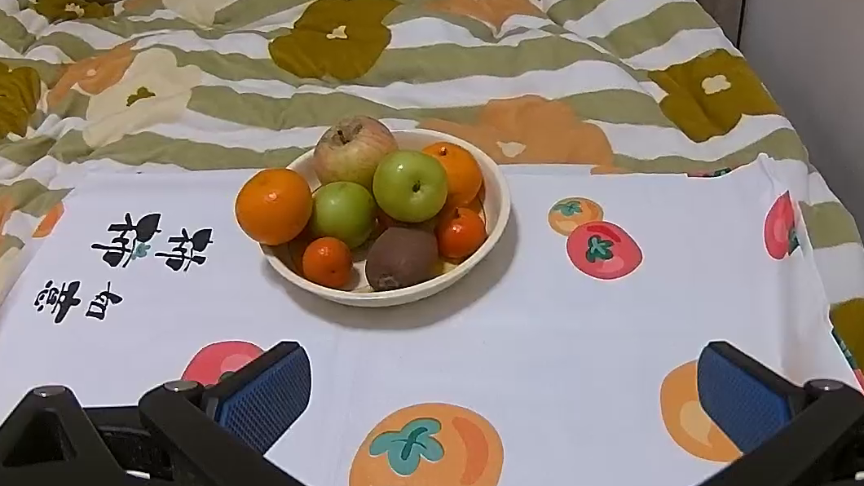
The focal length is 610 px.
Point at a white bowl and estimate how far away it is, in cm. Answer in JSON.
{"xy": [368, 300], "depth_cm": 39.9}
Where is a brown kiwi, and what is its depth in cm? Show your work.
Pixel: (405, 256)
Edge pixels: (367, 258), (437, 258)
Apparent size = 437 − 367 = 70 px
Physical size ≈ 5.0 cm
Distance = focal length × physical size / apparent size = 610 × 5.0 / 70 = 43.6 cm
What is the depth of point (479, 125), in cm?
91.2
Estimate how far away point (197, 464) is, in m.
0.066
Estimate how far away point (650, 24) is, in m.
1.107
